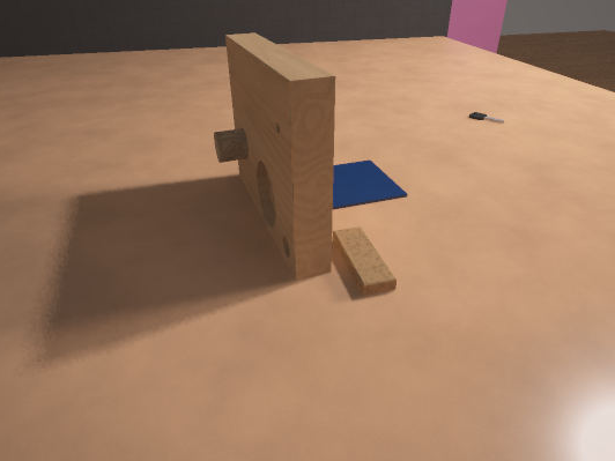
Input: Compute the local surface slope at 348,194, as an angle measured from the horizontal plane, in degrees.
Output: 0
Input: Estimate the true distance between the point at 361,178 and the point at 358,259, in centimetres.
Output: 13.0
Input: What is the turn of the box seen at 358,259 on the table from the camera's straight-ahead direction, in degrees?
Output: 14
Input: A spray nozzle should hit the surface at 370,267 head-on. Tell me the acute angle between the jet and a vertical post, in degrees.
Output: 0
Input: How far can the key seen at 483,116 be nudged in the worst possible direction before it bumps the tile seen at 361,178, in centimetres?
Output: 19.6
